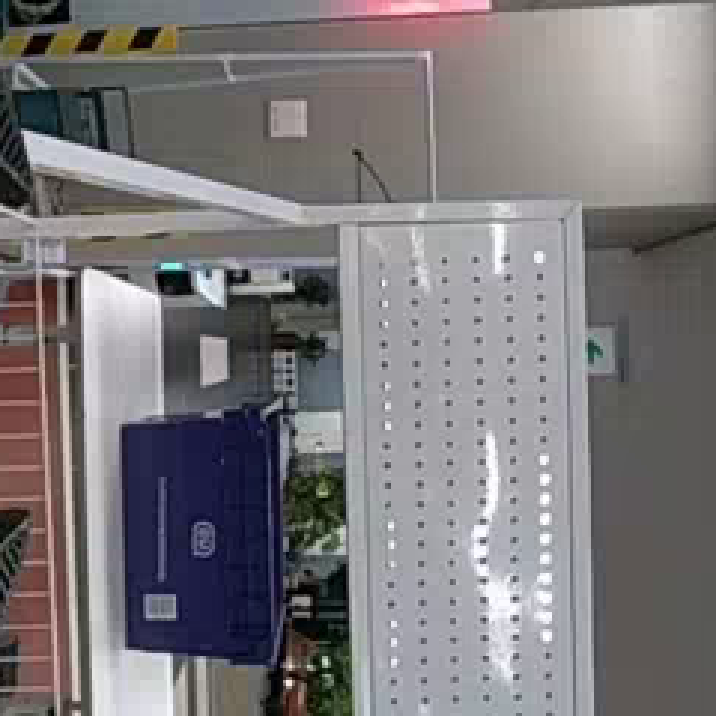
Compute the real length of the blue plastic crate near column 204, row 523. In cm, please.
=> ~50.5 cm
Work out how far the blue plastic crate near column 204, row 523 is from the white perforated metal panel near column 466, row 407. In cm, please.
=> ~97.6 cm
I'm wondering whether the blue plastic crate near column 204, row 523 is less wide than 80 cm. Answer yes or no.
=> yes
